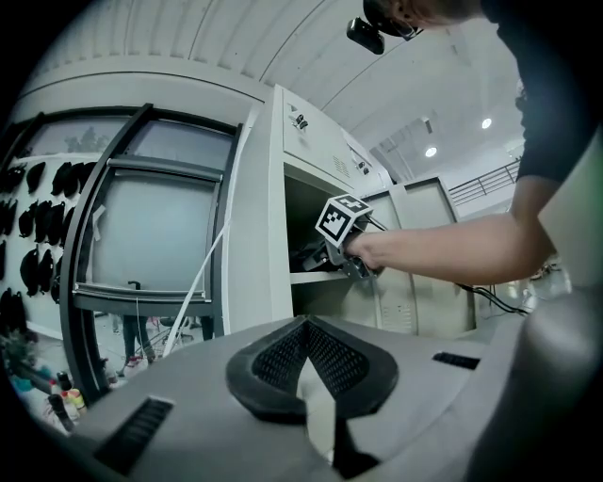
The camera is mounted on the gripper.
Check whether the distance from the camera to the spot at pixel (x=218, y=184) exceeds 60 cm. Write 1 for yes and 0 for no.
1
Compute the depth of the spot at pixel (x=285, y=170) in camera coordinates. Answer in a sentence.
Along the camera's viewing axis, the spot at pixel (x=285, y=170) is 27.0 cm out.
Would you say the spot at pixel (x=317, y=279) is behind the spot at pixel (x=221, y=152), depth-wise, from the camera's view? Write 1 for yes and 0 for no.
0
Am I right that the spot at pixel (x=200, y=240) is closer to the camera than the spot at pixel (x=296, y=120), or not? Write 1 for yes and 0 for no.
0
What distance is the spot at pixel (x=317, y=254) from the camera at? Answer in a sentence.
The spot at pixel (x=317, y=254) appears at a camera distance of 31.8 cm.
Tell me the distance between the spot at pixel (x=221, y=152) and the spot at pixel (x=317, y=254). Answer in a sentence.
Taking depth into account, the spot at pixel (x=221, y=152) and the spot at pixel (x=317, y=254) are 132.6 cm apart.
